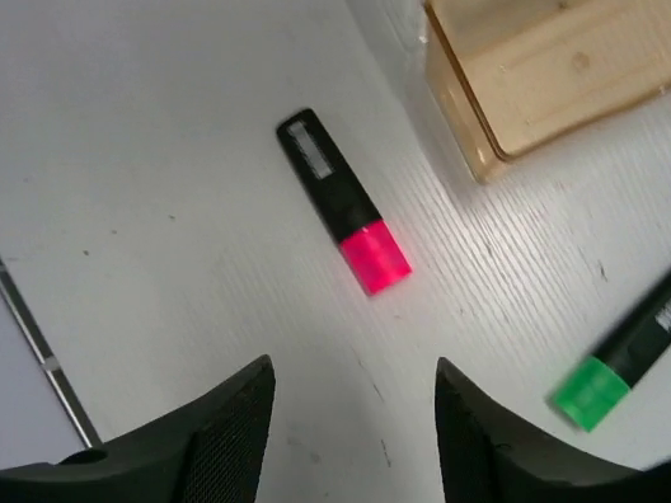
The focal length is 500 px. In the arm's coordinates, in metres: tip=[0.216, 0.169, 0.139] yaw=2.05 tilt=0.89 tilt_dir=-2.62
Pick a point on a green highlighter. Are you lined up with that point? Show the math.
Green highlighter: at (618, 365)
Spot straight below the gripper: (374, 342)
Offset right in the picture: about 0.126 m
Offset up in the picture: about -0.008 m
Picture right, in the arm's axes = (cos(yaw), sin(yaw)) = (cos(2.05), sin(2.05)) = (-0.461, 0.887)
Picture up, in the arm's axes = (-sin(yaw), cos(yaw)) = (-0.887, -0.461)
Move = offset right * picture right + offset up * picture up = 0.126 * (-0.461, 0.887) + (-0.008) * (-0.887, -0.461) = (-0.051, 0.115) m
New position = tip + move = (0.216, 0.169) + (-0.051, 0.115) = (0.165, 0.284) m
Length of the move = sqrt((-0.051)^2 + 0.115^2) = 0.126 m
Lined up (within 0.02 m)? 0.126 >= 0.02, so no
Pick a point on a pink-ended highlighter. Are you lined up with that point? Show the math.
Pink-ended highlighter: at (352, 219)
Spot straight below the gripper: (374, 342)
Offset right in the picture: about -0.011 m
Offset up in the picture: about 0.065 m
Picture right, in the arm's axes = (cos(yaw), sin(yaw)) = (cos(2.05), sin(2.05)) = (-0.461, 0.887)
Picture up, in the arm's axes = (-sin(yaw), cos(yaw)) = (-0.887, -0.461)
Move = offset right * picture right + offset up * picture up = -0.011 * (-0.461, 0.887) + 0.065 * (-0.887, -0.461) = (-0.053, -0.040) m
New position = tip + move = (0.216, 0.169) + (-0.053, -0.040) = (0.163, 0.129) m
Length of the move = sqrt((-0.053)^2 + (-0.040)^2) = 0.066 m
Lined up (within 0.02 m)? 0.066 >= 0.02, so no
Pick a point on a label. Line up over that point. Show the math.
Label: at (310, 151)
Spot straight below the gripper: (374, 342)
Offset right in the picture: about -0.033 m
Offset up in the picture: about 0.101 m
Picture right, in the arm's axes = (cos(yaw), sin(yaw)) = (cos(2.05), sin(2.05)) = (-0.461, 0.887)
Picture up, in the arm's axes = (-sin(yaw), cos(yaw)) = (-0.887, -0.461)
Move = offset right * picture right + offset up * picture up = -0.033 * (-0.461, 0.887) + 0.101 * (-0.887, -0.461) = (-0.074, -0.076) m
New position = tip + move = (0.216, 0.169) + (-0.074, -0.076) = (0.142, 0.093) m
Length of the move = sqrt((-0.074)^2 + (-0.076)^2) = 0.106 m
Already lined up (within 0.02 m)? 0.106 >= 0.02, so no
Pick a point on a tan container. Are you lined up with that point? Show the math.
Tan container: at (521, 70)
Spot straight below the gripper: (374, 342)
Offset right in the picture: about 0.078 m
Offset up in the picture: about 0.148 m
Picture right, in the arm's axes = (cos(yaw), sin(yaw)) = (cos(2.05), sin(2.05)) = (-0.461, 0.887)
Picture up, in the arm's axes = (-sin(yaw), cos(yaw)) = (-0.887, -0.461)
Move = offset right * picture right + offset up * picture up = 0.078 * (-0.461, 0.887) + 0.148 * (-0.887, -0.461) = (-0.167, 0.001) m
New position = tip + move = (0.216, 0.169) + (-0.167, 0.001) = (0.049, 0.170) m
Length of the move = sqrt((-0.167)^2 + 0.001^2) = 0.167 m
Lined up (within 0.02 m)? 0.167 >= 0.02, so no
